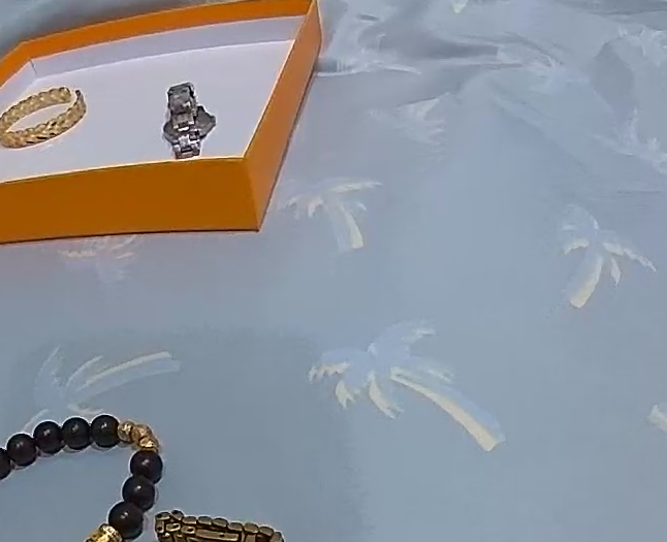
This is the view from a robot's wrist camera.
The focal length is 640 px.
[request] State how much farther from the camera the surface at (570, 223) is than the surface at (414, 524). (in cm) Digits only.
[reply] 9.5
[request] Which has the larger depth value, the surface at (186, 341) or the surface at (543, 78)?
[reply] surface at (543, 78)
[request] Check: the surface at (437, 82) nearer than 63 cm to camera? (Y/N)
[reply] Y
